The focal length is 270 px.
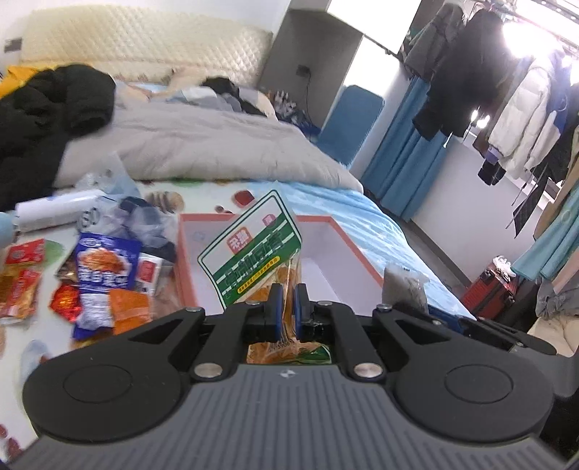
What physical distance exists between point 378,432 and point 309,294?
485 mm

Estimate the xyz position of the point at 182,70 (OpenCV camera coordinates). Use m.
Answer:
(-0.683, -1.007, 1.441)

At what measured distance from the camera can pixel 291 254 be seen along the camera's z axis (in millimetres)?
163

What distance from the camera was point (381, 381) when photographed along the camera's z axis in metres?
0.055

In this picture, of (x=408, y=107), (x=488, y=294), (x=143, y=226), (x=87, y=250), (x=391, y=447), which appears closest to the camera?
(x=391, y=447)

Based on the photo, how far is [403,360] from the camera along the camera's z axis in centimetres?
6.4

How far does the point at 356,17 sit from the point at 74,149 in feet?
5.668

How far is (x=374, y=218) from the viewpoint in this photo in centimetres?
88.2

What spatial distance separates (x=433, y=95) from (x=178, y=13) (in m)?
1.587

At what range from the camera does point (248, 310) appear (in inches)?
3.84

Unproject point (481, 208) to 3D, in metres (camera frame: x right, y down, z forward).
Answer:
(1.508, -0.145, 1.723)

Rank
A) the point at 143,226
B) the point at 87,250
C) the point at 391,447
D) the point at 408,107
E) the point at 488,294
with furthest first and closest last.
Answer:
the point at 408,107 → the point at 488,294 → the point at 143,226 → the point at 87,250 → the point at 391,447

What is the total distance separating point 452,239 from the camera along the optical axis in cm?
196.7

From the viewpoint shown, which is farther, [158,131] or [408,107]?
[408,107]

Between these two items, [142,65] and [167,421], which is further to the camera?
[142,65]

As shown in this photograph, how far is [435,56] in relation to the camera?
42.90 inches

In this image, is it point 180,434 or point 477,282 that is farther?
point 477,282

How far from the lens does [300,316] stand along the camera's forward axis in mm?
102

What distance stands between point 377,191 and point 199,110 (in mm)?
1888

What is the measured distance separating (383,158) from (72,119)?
235.2cm

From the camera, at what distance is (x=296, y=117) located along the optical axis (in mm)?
1925

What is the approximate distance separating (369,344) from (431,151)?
228.0 centimetres

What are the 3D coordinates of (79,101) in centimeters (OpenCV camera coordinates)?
(-53.0, -31.8, 47.5)
